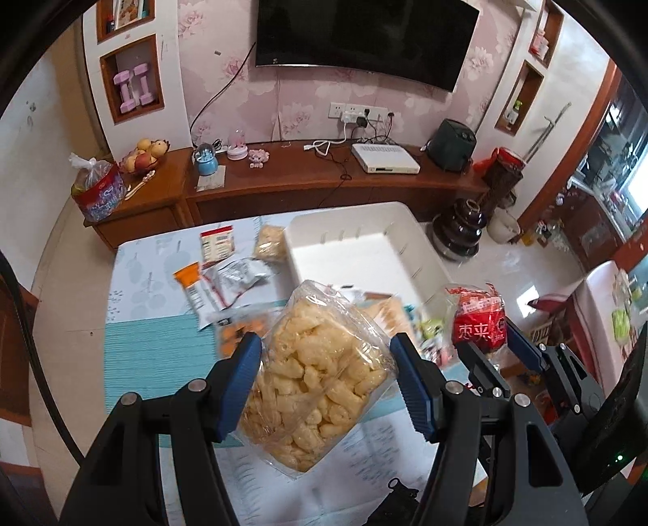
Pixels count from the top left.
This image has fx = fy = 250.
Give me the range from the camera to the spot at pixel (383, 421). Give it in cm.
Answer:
It's 33.4cm away.
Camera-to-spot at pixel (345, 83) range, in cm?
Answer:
The camera is 98.1cm from the spot at pixel (345, 83).
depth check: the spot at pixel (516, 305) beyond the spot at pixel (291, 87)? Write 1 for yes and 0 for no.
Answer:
1
